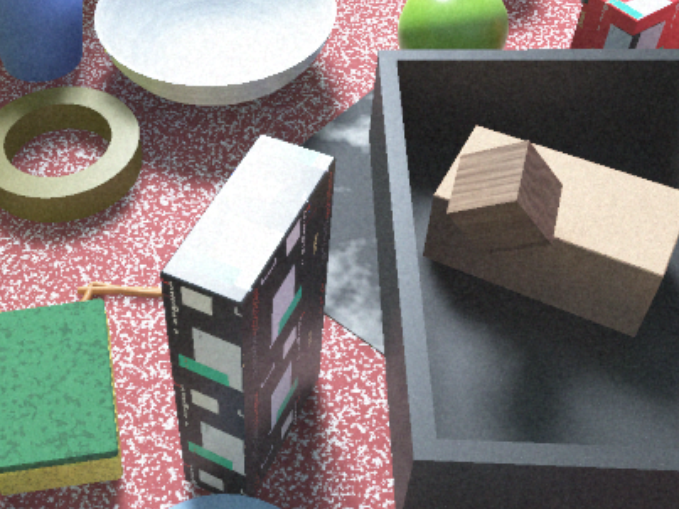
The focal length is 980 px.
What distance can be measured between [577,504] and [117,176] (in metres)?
0.34

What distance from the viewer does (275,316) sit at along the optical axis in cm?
43.5

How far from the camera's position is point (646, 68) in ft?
2.16

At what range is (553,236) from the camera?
21.54 inches

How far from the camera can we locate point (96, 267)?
2.014 feet

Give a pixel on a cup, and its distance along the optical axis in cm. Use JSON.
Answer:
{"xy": [29, 9], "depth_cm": 67.1}

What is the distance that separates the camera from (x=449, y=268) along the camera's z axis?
0.62 metres

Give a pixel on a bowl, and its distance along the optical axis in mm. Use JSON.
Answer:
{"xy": [214, 22], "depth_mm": 781}

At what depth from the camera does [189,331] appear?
412mm

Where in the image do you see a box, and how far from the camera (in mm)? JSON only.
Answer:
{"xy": [590, 238], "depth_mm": 572}

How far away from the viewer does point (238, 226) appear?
1.339 ft

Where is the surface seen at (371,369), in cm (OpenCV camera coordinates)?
(1.7, 6.7, 57.7)

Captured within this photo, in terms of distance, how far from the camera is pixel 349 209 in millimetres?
657

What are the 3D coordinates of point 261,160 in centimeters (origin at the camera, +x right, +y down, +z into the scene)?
(-3.5, -4.2, 43.5)
